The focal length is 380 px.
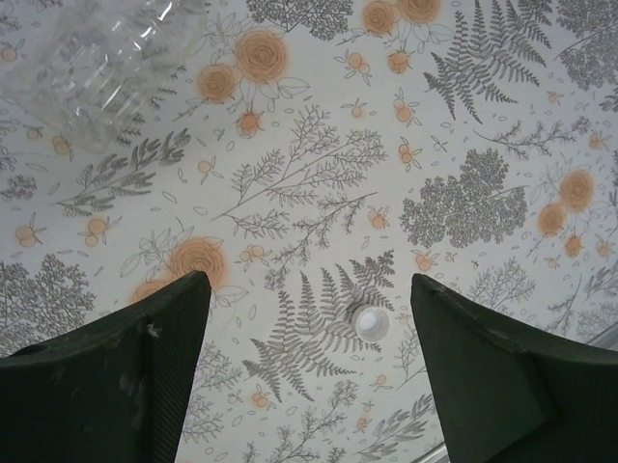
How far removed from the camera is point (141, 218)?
28.4cm

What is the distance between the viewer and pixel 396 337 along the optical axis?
33.6cm

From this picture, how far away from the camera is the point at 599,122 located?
1.219ft

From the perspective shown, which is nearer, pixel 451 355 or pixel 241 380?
pixel 451 355

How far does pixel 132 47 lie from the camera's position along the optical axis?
27.5cm

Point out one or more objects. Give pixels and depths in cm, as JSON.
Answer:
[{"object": "table", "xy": [319, 135], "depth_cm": 31.0}, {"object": "white cap", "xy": [371, 323], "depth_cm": 32.1}]

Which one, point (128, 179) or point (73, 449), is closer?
point (73, 449)

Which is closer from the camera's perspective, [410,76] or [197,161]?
[197,161]

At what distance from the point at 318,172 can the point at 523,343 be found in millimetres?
248

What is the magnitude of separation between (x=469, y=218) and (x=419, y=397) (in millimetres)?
171

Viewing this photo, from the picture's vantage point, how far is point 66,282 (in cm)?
27.5

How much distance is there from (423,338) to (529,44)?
347 mm

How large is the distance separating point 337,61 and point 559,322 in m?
0.332

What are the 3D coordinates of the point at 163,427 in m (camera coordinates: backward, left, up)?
(-0.106, 0.040, -0.055)

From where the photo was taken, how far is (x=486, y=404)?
0.272ft

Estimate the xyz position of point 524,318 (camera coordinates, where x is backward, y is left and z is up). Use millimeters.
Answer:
(-366, -214, -84)

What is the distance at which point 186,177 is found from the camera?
0.289m

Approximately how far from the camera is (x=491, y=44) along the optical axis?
0.340 metres
